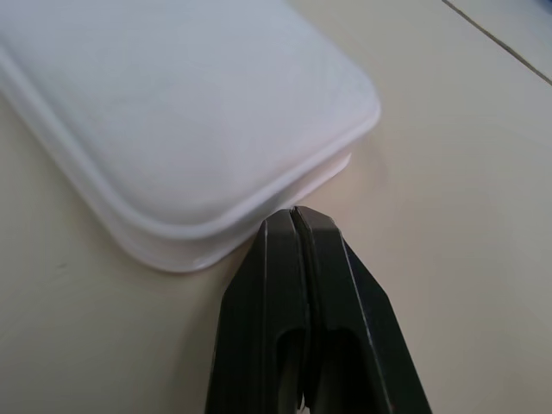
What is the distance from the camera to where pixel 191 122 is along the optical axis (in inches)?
3.25

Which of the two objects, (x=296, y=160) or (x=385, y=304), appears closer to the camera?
(x=385, y=304)

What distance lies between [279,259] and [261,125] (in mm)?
39

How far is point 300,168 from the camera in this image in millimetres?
86

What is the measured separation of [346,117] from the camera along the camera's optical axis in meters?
0.096

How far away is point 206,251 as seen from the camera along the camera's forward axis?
0.082 m

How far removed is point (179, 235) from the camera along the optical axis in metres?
0.073

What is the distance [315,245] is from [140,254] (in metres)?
0.044

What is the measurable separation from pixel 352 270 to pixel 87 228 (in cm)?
6.6

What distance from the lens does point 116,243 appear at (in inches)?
3.33

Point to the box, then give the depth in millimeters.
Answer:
(172,113), 82 millimeters

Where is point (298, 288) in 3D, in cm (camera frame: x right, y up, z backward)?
(0.5, -1.5, -6.1)

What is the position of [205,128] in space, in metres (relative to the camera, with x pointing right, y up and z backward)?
(-0.016, 0.019, -0.083)

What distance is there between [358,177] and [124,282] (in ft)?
0.267

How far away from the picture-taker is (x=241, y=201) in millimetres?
78

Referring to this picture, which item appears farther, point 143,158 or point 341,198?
point 341,198

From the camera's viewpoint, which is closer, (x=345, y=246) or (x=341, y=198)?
(x=345, y=246)

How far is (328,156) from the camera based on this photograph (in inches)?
3.60
